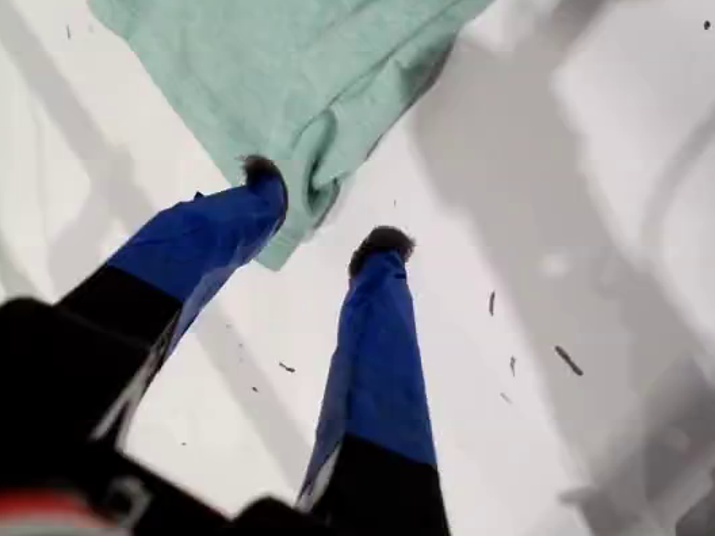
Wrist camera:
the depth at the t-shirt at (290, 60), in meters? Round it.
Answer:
About 0.33 meters from the camera.
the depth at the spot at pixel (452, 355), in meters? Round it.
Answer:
About 0.33 meters from the camera.
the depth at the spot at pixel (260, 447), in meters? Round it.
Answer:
About 0.42 meters from the camera.
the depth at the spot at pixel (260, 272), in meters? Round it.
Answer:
About 0.38 meters from the camera.
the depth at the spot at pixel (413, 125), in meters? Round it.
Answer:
About 0.31 meters from the camera.
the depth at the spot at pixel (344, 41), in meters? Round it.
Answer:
About 0.31 meters from the camera.
